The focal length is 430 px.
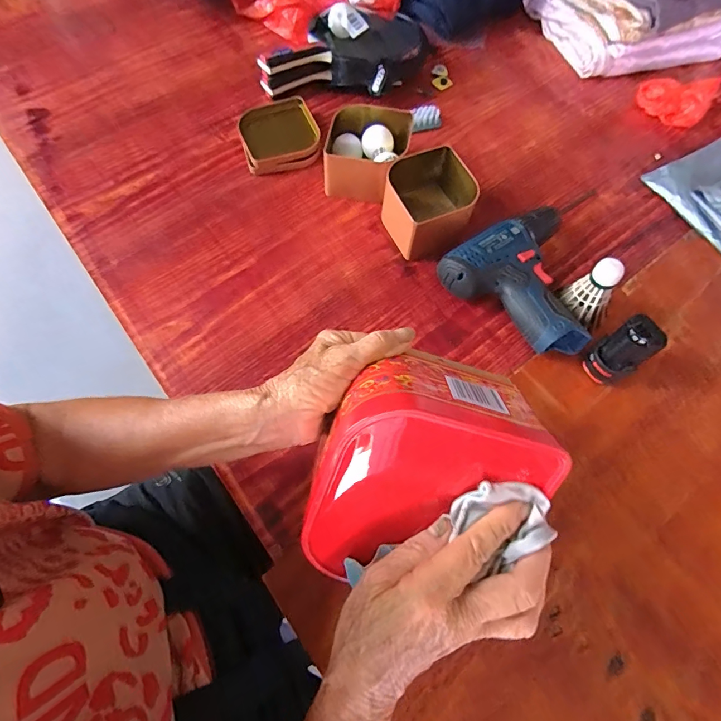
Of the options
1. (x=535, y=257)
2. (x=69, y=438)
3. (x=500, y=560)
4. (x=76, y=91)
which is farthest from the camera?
(x=76, y=91)

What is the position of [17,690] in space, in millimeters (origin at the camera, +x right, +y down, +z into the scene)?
(-159, 153, 196)

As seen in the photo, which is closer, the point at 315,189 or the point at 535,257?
the point at 535,257

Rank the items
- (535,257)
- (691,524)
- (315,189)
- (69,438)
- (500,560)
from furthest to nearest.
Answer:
(315,189) → (535,257) → (691,524) → (69,438) → (500,560)

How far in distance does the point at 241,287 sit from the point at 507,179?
377mm

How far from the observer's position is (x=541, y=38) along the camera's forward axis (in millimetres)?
735

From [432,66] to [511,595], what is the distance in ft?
2.343

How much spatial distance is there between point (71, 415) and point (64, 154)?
443 mm

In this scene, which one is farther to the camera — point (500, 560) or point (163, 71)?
point (163, 71)

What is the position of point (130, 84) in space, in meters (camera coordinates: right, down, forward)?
(-0.333, -0.399, 0.624)

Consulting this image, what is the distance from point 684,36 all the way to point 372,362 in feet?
2.563

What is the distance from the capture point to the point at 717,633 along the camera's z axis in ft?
1.161

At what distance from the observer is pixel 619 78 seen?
697 mm

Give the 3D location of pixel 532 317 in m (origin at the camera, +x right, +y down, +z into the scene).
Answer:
(0.177, -0.044, 0.445)

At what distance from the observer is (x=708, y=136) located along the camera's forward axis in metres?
0.643

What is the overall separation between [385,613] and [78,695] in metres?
0.167

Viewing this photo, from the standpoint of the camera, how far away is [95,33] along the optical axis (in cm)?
66.0

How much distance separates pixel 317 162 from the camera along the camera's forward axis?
1.871 ft

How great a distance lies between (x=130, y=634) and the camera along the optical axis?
267mm

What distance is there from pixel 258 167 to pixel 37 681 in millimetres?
535

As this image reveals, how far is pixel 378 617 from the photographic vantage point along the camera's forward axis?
0.236m

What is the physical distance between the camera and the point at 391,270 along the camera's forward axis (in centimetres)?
51.2

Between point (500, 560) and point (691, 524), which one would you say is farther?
point (691, 524)
